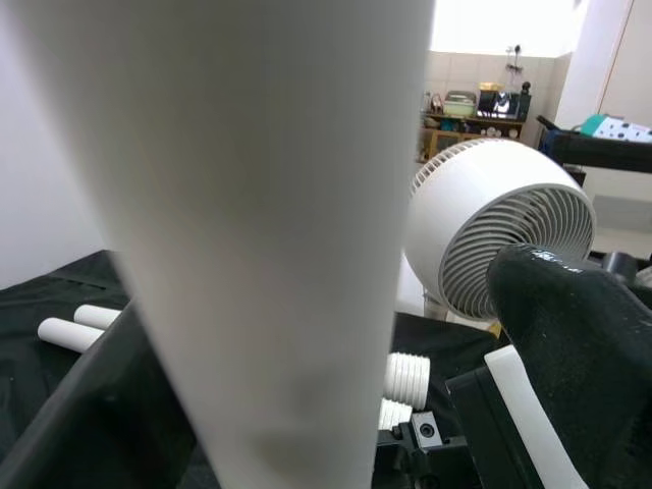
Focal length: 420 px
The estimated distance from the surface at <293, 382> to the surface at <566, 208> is 580 millimetres.
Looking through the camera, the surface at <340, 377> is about 66 millimetres away.
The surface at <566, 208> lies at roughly 543 millimetres from the camera.
